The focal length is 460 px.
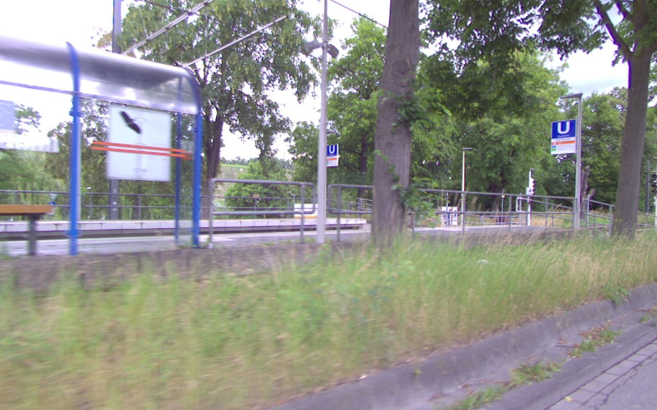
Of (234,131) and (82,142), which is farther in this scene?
(234,131)

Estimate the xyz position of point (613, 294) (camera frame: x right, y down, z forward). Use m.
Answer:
(3.75, 1.14, 6.38)

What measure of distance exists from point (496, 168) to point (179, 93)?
3366 centimetres

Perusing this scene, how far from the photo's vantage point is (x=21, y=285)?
166 inches

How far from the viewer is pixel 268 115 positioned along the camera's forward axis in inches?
1006

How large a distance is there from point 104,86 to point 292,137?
21962 mm

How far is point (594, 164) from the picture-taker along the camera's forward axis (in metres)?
49.8

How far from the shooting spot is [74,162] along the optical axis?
16.2 feet

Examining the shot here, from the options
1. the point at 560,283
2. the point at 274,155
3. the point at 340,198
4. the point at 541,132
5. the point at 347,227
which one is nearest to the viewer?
the point at 560,283

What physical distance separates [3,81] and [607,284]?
7.56 m

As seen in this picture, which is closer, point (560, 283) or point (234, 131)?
point (560, 283)

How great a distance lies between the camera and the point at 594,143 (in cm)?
5512

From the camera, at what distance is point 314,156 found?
26925mm

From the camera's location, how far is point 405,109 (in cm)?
645

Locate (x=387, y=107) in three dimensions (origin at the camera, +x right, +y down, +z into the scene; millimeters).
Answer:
(834, -1339, 6701)

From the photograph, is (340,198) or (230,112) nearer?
(340,198)

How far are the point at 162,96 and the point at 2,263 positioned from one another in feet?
8.30

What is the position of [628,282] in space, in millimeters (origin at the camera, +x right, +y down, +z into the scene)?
(4265, 1073, 6915)

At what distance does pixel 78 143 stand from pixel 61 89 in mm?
578

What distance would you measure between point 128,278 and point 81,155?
1.42 meters

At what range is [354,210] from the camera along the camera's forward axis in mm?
7814

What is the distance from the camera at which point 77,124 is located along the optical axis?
4.97 m

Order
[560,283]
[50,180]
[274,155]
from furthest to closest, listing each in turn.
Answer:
[274,155], [560,283], [50,180]
